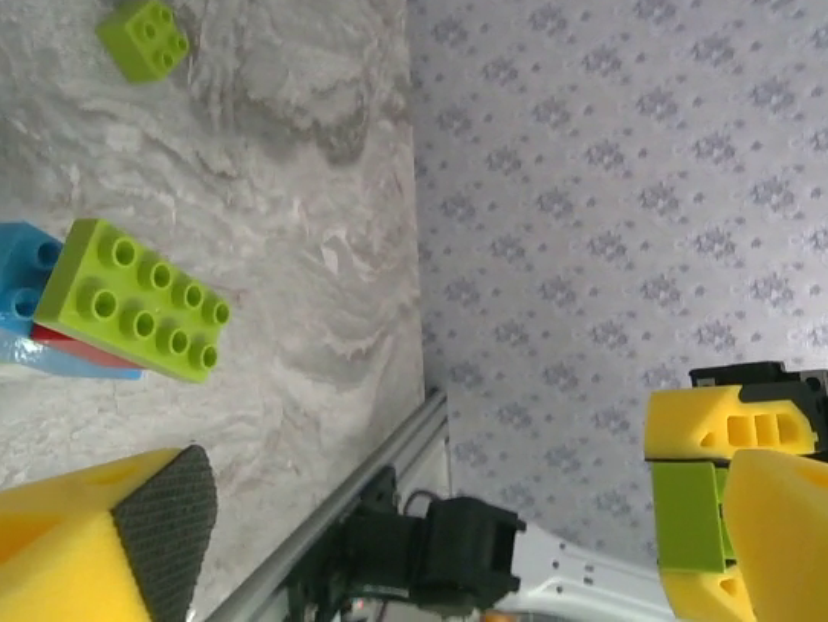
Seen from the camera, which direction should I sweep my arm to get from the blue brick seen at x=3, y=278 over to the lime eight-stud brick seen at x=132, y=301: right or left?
right
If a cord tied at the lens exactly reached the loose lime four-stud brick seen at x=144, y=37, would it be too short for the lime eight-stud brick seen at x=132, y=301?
no
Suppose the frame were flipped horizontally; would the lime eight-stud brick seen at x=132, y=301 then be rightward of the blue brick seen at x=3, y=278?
no
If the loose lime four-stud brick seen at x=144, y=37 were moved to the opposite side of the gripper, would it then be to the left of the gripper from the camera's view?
no
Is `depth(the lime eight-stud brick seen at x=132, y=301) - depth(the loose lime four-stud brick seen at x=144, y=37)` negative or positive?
negative
